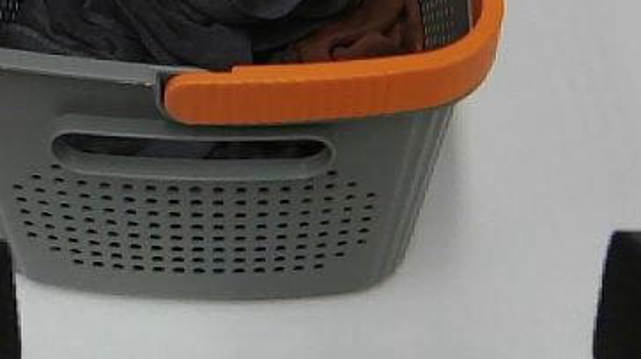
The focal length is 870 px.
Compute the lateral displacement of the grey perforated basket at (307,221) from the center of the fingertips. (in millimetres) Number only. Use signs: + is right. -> 4
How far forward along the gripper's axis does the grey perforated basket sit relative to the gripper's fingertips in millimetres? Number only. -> 263
